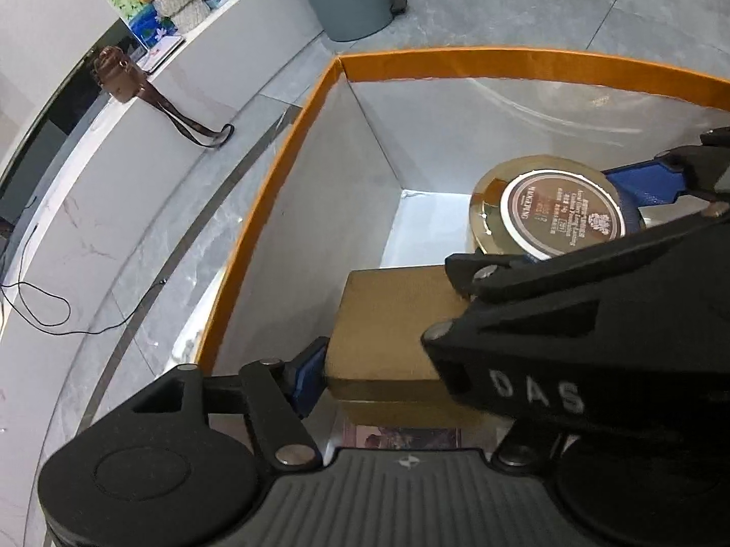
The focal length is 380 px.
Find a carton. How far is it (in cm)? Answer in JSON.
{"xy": [392, 322], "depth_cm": 12.9}
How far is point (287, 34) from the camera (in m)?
1.043
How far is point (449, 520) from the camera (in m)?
0.045
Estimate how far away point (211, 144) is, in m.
1.018
